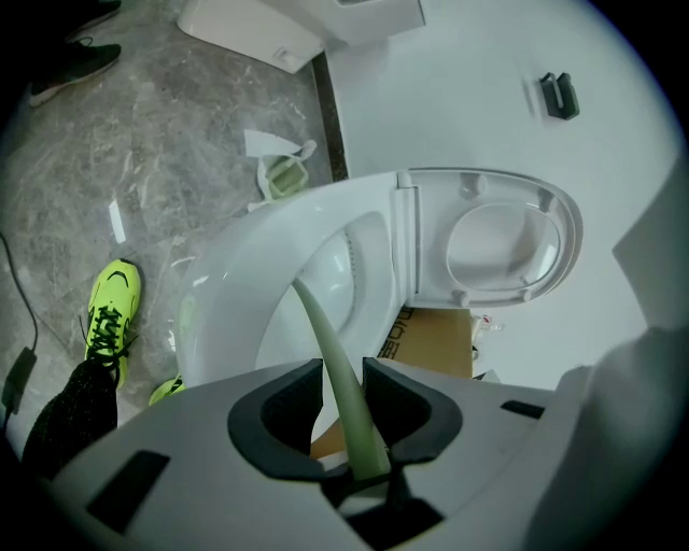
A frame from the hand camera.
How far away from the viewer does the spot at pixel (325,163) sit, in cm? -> around 65.2 cm
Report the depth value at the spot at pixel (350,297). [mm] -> around 463 mm
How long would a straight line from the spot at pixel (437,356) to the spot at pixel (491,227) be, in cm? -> around 37.3 cm
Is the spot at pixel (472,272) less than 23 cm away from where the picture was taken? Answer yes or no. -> no
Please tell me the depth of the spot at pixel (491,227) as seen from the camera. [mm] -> around 338 mm
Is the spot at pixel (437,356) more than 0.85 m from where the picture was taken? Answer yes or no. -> no
